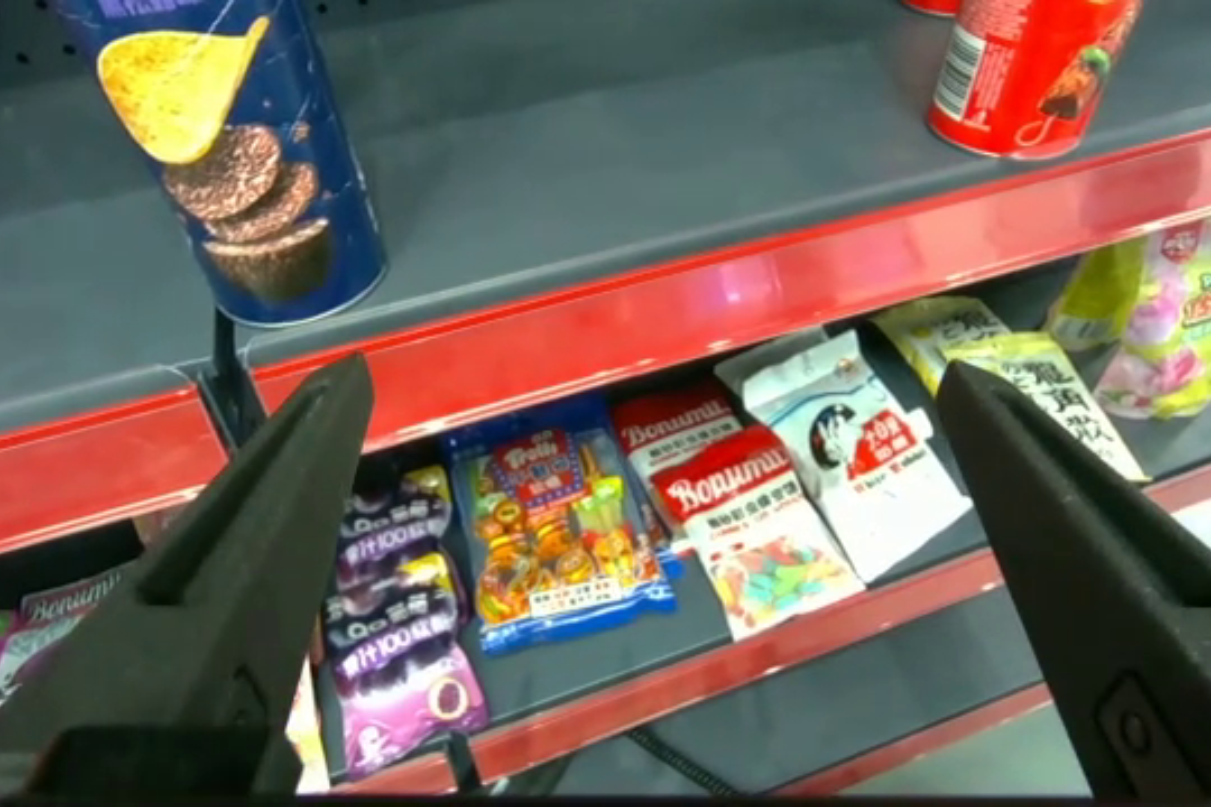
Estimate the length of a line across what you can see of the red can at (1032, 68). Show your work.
True size ≈ 6.2 cm
Opposite edges: (949, 43), (1101, 89)
Apparent size = √((1101 - 949)² + (89 - 43)²) = 159 px
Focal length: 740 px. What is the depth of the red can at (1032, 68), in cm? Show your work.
Depth = focal length × true size / apparent size = 740 × 6.2 / 159 = 28.9 cm
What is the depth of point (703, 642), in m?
0.60
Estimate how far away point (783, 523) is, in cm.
63.9
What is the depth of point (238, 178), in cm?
22.4
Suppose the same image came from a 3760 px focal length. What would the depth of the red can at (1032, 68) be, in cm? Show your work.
Depth = focal length × true size / apparent size = 3760 × 6.2 / 159 = 146.6 cm
